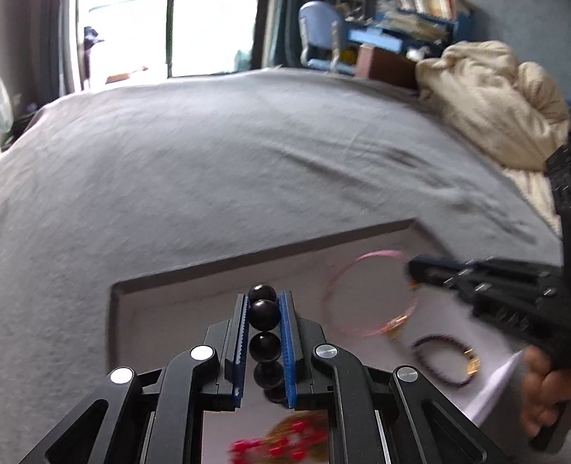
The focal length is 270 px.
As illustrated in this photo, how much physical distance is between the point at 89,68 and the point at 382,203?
2.70m

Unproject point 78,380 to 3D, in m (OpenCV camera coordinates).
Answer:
(-0.138, 0.101, 0.117)

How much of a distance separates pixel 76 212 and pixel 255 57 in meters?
2.37

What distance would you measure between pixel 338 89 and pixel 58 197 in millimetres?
866

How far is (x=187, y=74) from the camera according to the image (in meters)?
2.06

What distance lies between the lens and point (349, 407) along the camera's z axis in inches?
2.15

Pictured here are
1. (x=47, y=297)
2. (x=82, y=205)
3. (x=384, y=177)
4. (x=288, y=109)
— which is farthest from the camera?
(x=288, y=109)

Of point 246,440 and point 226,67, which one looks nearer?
point 246,440

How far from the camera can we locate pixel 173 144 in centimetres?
36.2

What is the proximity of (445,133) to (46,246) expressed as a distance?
1.06m

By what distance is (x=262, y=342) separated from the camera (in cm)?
10.2

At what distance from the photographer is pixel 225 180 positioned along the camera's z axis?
1.027ft

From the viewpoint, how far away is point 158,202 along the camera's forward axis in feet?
0.86

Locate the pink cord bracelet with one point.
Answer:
(368, 292)

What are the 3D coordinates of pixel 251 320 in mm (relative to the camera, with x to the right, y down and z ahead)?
(-14, 37, 106)

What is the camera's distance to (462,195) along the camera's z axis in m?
0.41

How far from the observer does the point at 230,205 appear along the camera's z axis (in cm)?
28.0

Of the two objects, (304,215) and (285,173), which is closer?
(304,215)
